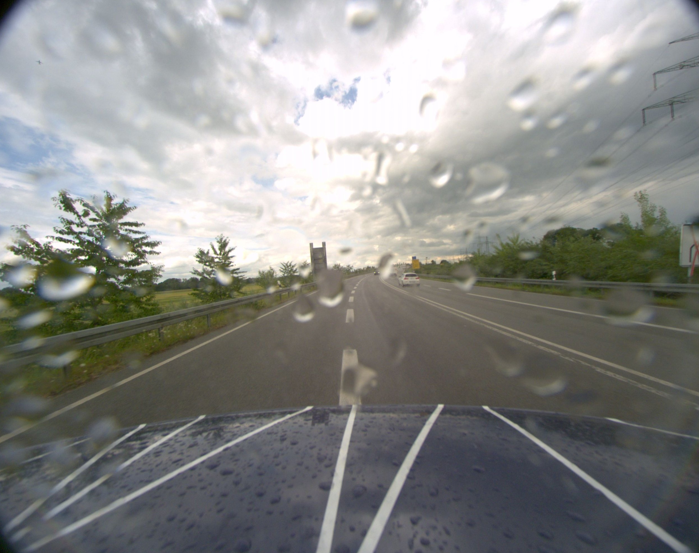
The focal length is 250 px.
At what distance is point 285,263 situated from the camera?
40.4 m

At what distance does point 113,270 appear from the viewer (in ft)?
34.7

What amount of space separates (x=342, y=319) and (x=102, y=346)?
620 cm

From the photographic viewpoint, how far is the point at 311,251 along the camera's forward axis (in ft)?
148

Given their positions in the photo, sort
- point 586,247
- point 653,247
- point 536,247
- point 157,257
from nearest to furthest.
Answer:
point 157,257 → point 653,247 → point 586,247 → point 536,247

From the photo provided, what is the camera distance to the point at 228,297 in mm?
20548

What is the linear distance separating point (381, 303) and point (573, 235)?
21727 millimetres

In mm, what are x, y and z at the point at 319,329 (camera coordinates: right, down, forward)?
(-907, 1608, 7750)

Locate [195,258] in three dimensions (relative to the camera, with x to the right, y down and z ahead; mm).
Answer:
(-11967, -1382, 20127)

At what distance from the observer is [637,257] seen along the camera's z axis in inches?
510

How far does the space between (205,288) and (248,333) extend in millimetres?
15169

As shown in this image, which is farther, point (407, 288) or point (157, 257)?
point (407, 288)

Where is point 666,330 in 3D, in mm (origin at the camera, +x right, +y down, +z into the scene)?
(8033, 1363, 6232)

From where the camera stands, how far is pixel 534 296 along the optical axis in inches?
577

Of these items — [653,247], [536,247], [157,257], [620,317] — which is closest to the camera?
[620,317]

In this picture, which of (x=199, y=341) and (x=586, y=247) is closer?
(x=199, y=341)

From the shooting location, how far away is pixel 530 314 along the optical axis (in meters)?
9.01

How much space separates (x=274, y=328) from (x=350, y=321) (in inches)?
98.9

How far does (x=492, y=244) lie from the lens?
28316mm

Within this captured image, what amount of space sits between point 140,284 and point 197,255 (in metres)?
8.81

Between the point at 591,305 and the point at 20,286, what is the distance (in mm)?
20602

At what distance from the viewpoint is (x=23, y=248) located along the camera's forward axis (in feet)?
29.6

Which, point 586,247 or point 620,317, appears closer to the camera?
point 620,317
